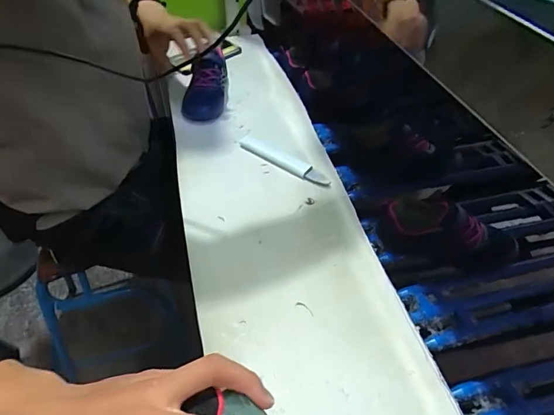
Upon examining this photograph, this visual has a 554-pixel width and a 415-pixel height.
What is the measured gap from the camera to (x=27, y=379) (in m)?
0.304

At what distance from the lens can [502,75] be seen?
2.664 ft

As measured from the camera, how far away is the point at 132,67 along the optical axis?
0.614m

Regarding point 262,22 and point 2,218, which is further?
point 262,22

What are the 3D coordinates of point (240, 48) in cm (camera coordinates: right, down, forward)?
(-8.2, -35.8, 92.9)

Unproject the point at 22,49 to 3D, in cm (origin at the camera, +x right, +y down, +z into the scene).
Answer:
(-31.8, -19.7, 51.7)

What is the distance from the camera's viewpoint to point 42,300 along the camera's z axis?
3.015ft

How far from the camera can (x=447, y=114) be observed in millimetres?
866

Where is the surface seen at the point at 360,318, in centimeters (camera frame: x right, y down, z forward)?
(9.5, 12.7, 47.2)

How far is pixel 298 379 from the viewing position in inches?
16.59

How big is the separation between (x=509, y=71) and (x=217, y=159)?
58.9 cm

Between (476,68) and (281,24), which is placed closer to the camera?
(476,68)

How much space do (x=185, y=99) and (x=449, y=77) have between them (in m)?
0.553

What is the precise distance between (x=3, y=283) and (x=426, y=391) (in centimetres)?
137.0

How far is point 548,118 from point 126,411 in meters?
0.837

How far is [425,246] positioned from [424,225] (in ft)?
0.129

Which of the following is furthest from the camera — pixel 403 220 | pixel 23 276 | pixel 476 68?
pixel 23 276

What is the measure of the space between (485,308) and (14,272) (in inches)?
53.67

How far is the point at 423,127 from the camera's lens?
89.2 centimetres

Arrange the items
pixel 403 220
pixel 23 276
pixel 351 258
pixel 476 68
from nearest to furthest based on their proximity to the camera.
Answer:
1. pixel 351 258
2. pixel 403 220
3. pixel 476 68
4. pixel 23 276

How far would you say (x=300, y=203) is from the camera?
607 mm

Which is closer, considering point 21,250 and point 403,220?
point 403,220

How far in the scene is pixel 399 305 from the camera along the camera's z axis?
488 millimetres
